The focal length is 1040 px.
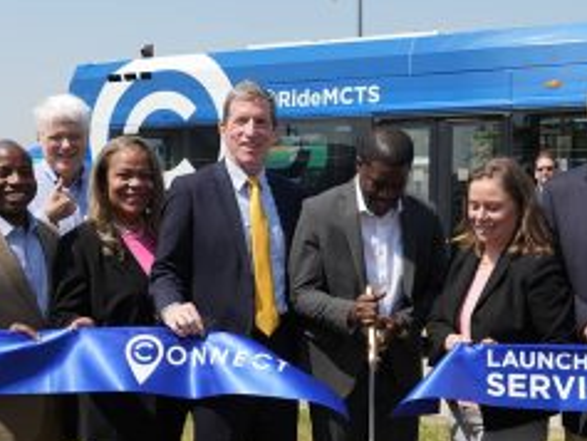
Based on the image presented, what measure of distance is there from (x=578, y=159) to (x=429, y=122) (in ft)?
5.50

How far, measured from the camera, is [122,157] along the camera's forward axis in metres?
4.26

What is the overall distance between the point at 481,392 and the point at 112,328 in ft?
4.88

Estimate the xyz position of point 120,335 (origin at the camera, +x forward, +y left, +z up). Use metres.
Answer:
(4.17, 0.69, -0.46)

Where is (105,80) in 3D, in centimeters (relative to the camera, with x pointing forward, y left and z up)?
(1390, 247, 183)

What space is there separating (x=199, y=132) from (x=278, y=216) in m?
8.62

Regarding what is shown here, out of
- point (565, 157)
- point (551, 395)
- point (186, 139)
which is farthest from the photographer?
point (186, 139)

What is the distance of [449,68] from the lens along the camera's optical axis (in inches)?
435

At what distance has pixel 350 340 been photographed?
4295 millimetres

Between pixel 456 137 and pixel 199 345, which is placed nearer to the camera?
pixel 199 345

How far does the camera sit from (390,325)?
13.8ft

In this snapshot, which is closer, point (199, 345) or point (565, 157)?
point (199, 345)

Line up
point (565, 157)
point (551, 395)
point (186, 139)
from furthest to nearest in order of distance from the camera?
point (186, 139) > point (565, 157) > point (551, 395)

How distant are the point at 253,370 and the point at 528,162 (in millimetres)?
7054

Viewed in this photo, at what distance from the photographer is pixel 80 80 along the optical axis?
14203 millimetres

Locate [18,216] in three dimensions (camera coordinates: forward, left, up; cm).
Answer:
(433, 113, 1)

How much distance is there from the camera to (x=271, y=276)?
14.2ft

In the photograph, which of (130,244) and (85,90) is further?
(85,90)

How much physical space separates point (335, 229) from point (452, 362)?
29.8 inches

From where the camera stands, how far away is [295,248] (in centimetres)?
431

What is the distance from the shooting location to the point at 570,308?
3.93m

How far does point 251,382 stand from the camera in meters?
4.03

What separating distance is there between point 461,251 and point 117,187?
4.65ft
